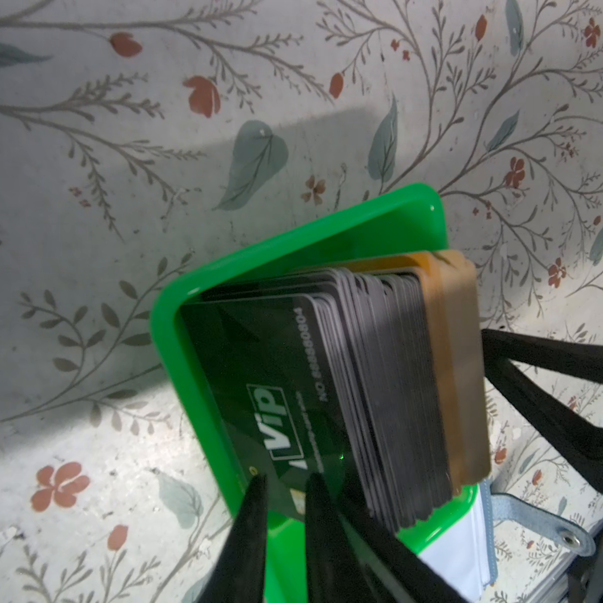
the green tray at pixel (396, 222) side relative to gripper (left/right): Right.
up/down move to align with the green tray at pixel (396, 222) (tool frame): 5.9 cm up.
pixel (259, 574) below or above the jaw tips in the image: Below.
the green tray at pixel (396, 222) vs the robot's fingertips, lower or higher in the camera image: Higher.
